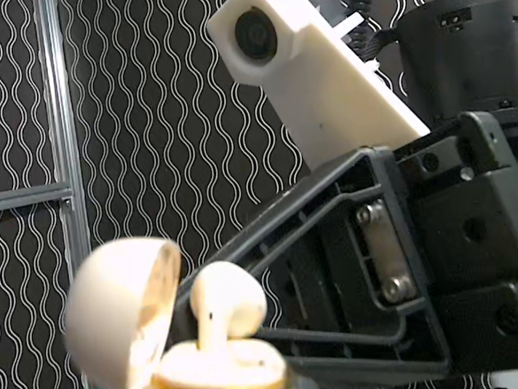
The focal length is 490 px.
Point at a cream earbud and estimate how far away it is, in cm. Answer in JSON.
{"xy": [213, 288], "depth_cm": 8.5}
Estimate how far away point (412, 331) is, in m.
0.139
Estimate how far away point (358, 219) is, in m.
0.148
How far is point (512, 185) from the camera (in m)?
0.141
